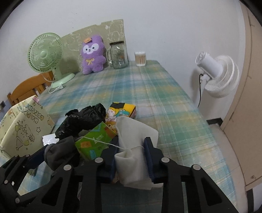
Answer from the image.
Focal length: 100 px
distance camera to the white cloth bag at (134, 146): 3.7 in
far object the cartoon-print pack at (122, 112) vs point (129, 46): Point (129, 46)
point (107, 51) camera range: 21.3 in
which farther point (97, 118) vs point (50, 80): Point (50, 80)
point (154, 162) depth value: 2.9 in
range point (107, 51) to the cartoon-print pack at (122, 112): 19.8 in
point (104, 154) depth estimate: 3.3 in
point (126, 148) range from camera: 3.7 in
